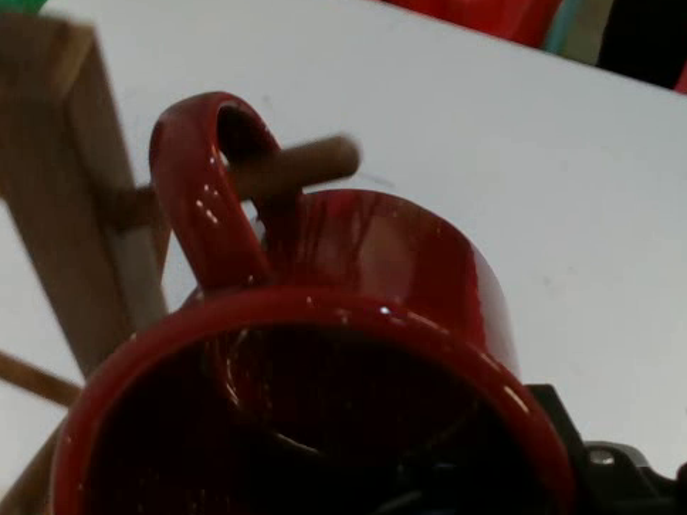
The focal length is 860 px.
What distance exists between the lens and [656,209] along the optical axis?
567mm

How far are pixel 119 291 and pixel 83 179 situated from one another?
0.041 m

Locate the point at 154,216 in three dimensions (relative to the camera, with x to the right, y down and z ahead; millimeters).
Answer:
(-46, -10, 210)

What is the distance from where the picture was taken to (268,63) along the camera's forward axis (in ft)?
2.107

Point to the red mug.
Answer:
(320, 429)

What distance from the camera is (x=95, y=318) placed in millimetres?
231

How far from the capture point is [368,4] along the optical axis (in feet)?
2.238

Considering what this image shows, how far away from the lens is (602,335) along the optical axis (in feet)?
1.673

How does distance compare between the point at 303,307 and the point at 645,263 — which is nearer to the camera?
the point at 303,307

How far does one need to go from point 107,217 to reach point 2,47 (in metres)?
0.046

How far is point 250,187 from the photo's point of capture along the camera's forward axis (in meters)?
0.179

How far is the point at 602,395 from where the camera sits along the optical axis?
487 mm

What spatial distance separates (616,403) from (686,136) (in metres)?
0.225

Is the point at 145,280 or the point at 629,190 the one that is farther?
the point at 629,190

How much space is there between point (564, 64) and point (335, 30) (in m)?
0.174

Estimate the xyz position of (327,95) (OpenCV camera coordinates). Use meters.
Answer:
(-0.012, -0.117, 0.624)

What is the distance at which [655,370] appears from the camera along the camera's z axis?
19.54 inches

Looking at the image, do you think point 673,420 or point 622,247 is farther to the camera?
point 622,247

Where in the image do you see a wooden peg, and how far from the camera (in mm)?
[308, 165], 178 mm
